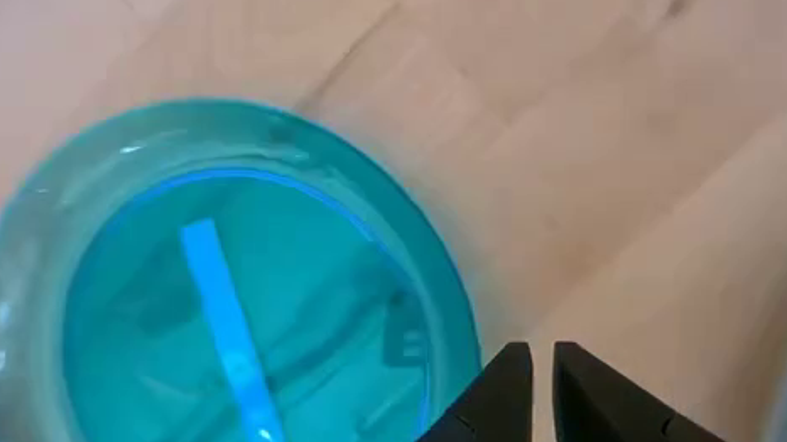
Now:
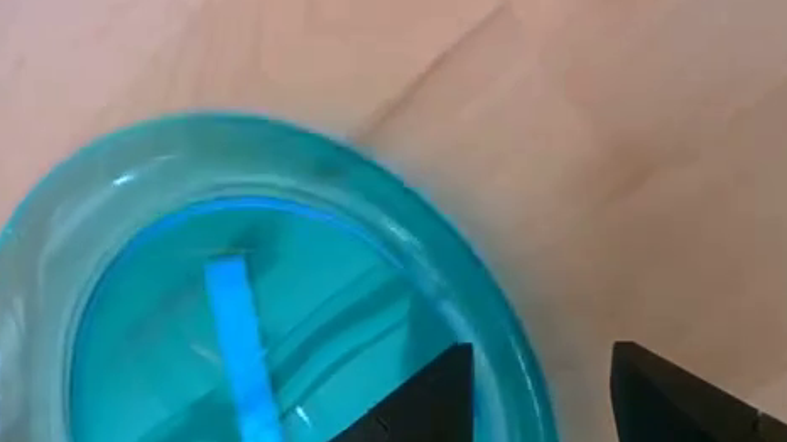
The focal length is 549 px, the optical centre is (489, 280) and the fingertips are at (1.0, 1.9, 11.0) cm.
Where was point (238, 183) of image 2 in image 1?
[207, 154]
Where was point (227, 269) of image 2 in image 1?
[199, 232]
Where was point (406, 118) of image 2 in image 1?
[333, 93]
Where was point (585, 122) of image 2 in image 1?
[470, 81]
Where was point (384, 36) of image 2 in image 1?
[309, 32]
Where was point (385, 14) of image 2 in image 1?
[308, 15]
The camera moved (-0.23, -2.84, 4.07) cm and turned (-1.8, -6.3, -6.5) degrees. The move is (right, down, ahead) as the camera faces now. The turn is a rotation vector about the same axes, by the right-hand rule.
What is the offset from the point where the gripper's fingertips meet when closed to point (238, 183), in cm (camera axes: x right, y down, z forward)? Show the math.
Match in image 1: (207, 154)
Lens distortion: small
Corrected for the turn = (207, 154) rotated by (1.8, 6.3, 6.5) degrees = (293, 115)
Parallax in y = 115 - 183 = -68 px
Pixels from centre = 115 - 280 = -165 px
Depth = (focal length * move down - pixels from centre * move ahead) / parallax = (549 * (-2.84) - (-165) * 4.07) / (-68) = (-1559.16 - (-671.55)) / (-68) = -887.61 / (-68) = 13.1 cm
Right of the camera = (x - centre x) * depth / focal length = (238 - 489) * 13.1 / 549 = -6.0 cm
Down from the camera = (y - centre y) * depth / focal length = (183 - 280) * 13.1 / 549 = -2.3 cm
Offset = (right, down, depth) - fingertips = (-6.0, -2.3, 13.1) - (1.0, 1.9, 11.0) = (-7.0, -4.2, 2.1) cm
Would closing now pinch that exact spot? no
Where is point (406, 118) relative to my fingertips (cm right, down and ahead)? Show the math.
Match in image 1: (333, 93)
Lens distortion: small
Corrected for the turn = (333, 93) rotated by (1.8, 6.3, 6.5) degrees = (418, 65)
Parallax in y = 65 - 118 = -53 px
Pixels from centre = 65 - 280 = -215 px
Depth = (focal length * move down - pixels from centre * move ahead) / parallax = (549 * (-2.84) - (-215) * 4.07) / (-53) = (-1559.16 - (-875.05)) / (-53) = -684.11 / (-53) = 12.9 cm
Right of the camera = (x - centre x) * depth / focal length = (406 - 489) * 12.9 / 549 = -2.0 cm
Down from the camera = (y - centre y) * depth / focal length = (118 - 280) * 12.9 / 549 = -3.8 cm
Offset = (right, down, depth) - fingertips = (-2.0, -3.8, 12.9) - (1.0, 1.9, 11.0) = (-3.0, -5.7, 1.9) cm
Would closing now pinch that exact spot? no
